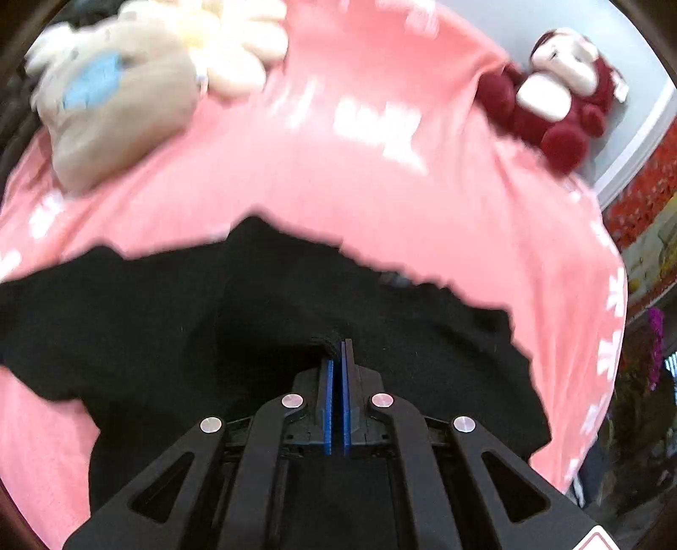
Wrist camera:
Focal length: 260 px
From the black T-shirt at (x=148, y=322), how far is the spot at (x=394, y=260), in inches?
9.5

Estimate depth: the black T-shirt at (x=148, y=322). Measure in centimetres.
14.0

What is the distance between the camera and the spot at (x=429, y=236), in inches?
13.6

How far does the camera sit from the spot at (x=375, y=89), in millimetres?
542

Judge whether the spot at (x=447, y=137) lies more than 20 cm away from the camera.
Yep.

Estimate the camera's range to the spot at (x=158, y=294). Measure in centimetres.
15.3

